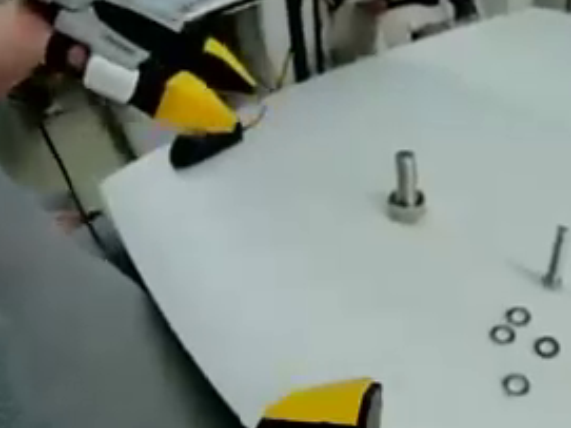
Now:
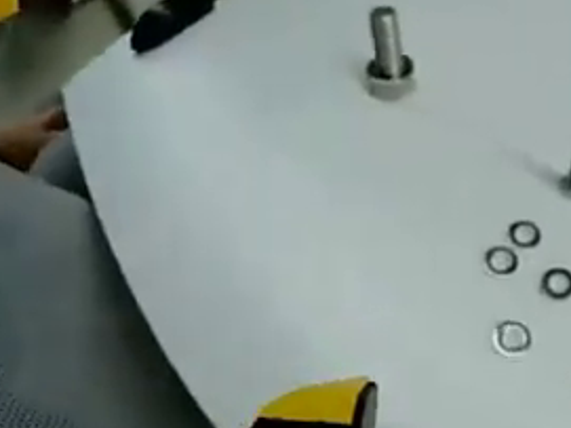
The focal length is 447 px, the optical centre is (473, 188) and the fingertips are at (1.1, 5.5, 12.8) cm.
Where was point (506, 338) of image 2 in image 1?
[509, 386]
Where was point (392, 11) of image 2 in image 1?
[411, 154]
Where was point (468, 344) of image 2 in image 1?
[477, 392]
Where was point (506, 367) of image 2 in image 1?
[509, 407]
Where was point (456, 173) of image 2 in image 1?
[463, 275]
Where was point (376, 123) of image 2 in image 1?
[395, 242]
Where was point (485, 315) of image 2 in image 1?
[491, 371]
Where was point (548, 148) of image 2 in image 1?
[532, 254]
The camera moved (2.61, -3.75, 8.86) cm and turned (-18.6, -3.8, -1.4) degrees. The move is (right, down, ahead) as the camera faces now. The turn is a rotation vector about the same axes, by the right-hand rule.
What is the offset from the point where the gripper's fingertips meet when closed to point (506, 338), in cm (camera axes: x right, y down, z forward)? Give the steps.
Same point in image 1: (509, 386)
Lens distortion: too large to triangulate
Depth by eye ≈ 21.6 cm
Right of the camera ≈ 1.7 cm
Down from the camera ≈ 7.5 cm
From the fingertips = (right, down, depth) − fingertips = (1.7, 7.5, 21.6) − (1.1, 5.5, 12.8) = (0.6, 2.0, 8.8) cm
Between the fingers? no
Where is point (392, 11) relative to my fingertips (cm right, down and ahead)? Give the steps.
Same point in image 1: (411, 154)
Lens distortion: too large to triangulate
Depth by eye ≈ 27.6 cm
Right of the camera ≈ -5.3 cm
Down from the camera ≈ -11.7 cm
From the fingertips = (right, down, depth) − fingertips = (-5.3, -11.7, 27.6) − (1.1, 5.5, 12.8) = (-6.4, -17.2, 14.8) cm
Between the fingers? no
